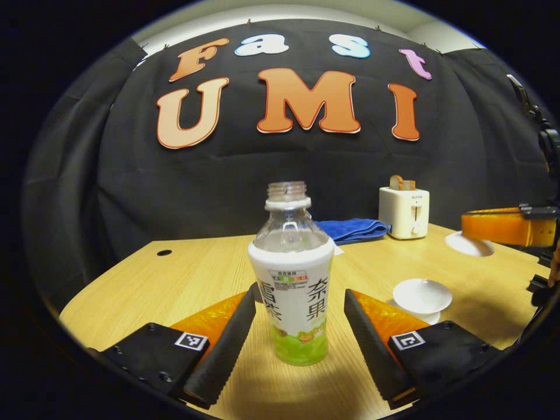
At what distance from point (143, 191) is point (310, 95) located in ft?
2.42

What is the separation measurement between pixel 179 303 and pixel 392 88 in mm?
1002

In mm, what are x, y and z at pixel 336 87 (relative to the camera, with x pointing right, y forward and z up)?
(184, 501, 492)

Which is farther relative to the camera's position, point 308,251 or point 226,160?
point 226,160

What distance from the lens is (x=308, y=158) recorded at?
0.58 m

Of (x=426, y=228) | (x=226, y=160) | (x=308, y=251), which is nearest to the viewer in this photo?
(x=308, y=251)

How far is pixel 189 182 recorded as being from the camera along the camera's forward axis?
1.970 ft

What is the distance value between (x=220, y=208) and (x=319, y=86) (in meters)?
0.60

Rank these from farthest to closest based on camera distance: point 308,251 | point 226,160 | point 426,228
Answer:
point 226,160 > point 426,228 > point 308,251

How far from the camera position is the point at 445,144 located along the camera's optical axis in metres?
0.49

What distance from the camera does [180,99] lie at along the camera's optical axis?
520 mm

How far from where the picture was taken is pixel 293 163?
583mm

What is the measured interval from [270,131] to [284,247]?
0.54 m

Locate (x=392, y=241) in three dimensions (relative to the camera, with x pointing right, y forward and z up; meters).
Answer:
(0.328, 0.466, -0.106)

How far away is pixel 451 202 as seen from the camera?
54.7cm

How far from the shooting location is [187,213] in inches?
24.90

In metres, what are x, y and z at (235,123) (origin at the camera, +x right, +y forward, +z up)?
(-0.153, 0.545, 0.321)

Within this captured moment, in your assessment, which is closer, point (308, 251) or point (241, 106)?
point (308, 251)

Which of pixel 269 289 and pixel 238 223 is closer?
pixel 269 289

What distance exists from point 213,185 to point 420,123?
83.5 centimetres

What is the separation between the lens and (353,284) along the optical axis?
302 mm

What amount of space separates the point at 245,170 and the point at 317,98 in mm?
371

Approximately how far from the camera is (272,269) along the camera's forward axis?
0.336 feet
